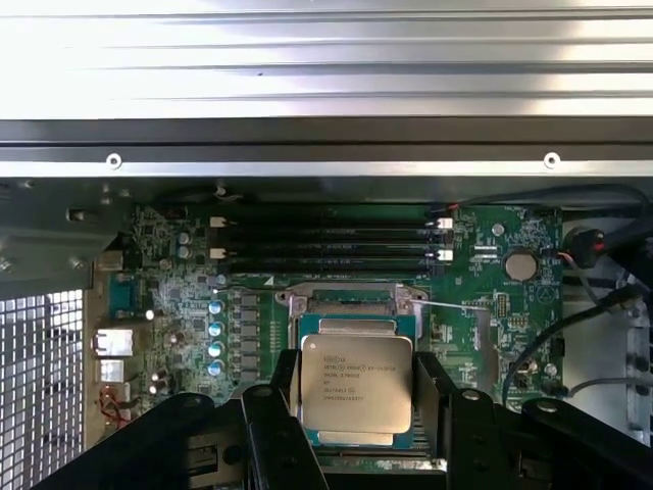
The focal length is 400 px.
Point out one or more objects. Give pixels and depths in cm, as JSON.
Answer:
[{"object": "cpu", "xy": [356, 384], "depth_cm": 13.9}, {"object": "socket", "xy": [352, 304], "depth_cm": 27.1}]

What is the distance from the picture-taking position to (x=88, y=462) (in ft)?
0.25

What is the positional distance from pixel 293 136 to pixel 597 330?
27.5cm

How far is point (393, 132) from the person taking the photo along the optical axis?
123 mm

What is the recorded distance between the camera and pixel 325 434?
0.14 m

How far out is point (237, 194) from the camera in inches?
10.22

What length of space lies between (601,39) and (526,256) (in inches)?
6.88

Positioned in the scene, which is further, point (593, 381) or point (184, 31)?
point (184, 31)

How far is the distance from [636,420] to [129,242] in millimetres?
376

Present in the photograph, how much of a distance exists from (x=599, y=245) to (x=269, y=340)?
0.21 m

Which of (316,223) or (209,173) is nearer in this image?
(209,173)

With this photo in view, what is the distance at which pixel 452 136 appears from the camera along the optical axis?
4.83 inches

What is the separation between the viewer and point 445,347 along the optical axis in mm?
273

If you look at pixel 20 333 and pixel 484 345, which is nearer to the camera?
pixel 20 333

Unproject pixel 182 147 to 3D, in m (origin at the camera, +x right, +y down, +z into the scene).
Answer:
(-0.046, -0.032, 0.127)

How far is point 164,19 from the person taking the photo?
303 millimetres

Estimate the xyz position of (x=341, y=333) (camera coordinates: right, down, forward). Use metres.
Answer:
(0.005, 0.030, 0.142)

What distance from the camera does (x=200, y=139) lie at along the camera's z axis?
12.6 cm
